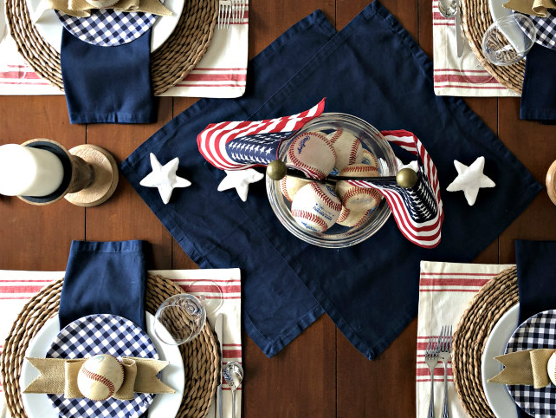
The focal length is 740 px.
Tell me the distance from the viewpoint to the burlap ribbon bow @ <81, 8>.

1.25 m.

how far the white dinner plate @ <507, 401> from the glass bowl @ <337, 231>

0.43 m.

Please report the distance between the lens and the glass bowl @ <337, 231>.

1.15 m.

